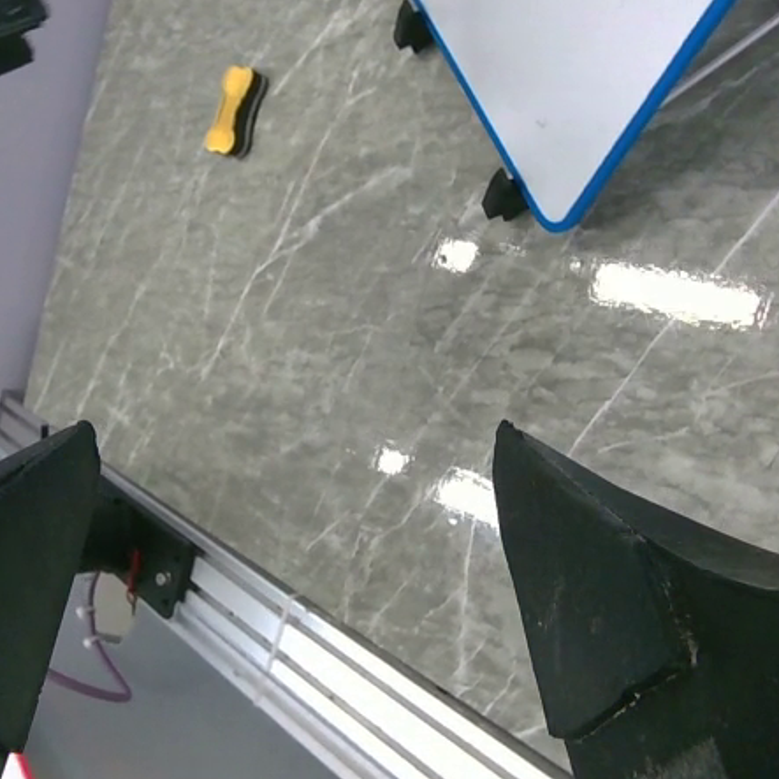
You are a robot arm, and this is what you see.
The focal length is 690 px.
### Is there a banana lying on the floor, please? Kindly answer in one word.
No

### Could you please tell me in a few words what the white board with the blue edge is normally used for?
Writing and drawing with markers

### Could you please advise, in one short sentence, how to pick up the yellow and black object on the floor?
Grip it gently across its narrow middle and lift it straight up.

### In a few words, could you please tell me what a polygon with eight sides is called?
An octagon

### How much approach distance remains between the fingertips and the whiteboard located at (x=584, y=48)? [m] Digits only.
0.238

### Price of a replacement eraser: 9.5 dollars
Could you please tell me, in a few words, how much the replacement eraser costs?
9.5 dollars

